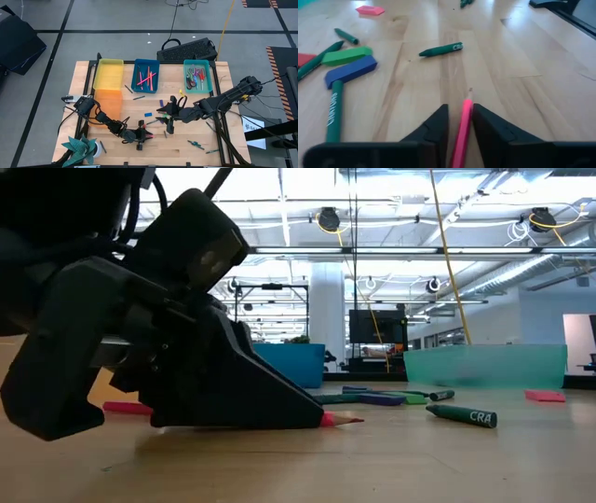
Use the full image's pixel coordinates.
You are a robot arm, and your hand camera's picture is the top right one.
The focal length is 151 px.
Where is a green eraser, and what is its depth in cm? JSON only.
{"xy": [347, 55], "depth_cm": 17.3}
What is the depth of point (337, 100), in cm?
13.2
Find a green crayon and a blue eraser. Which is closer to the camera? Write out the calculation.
Green crayon: pixel (441, 48), depth ≈ 18.0 cm
Blue eraser: pixel (350, 71), depth ≈ 15.3 cm
Depths: 15.3 < 18.0
Closer to the camera: blue eraser
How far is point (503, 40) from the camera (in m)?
0.21
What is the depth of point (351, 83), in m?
0.15
